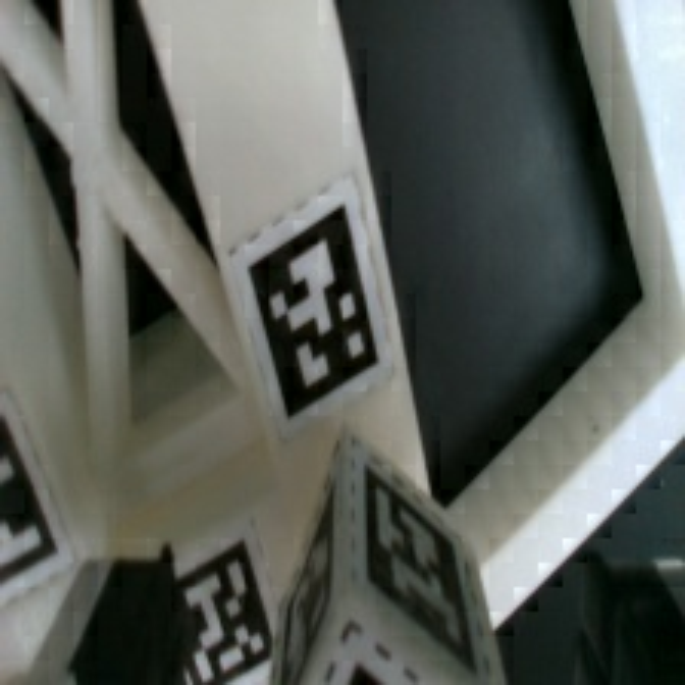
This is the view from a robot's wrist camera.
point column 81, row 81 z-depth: 91 mm
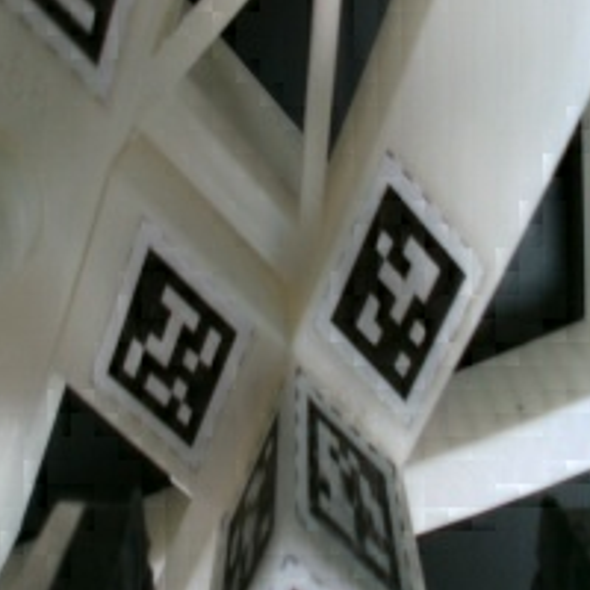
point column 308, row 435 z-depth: 86 mm
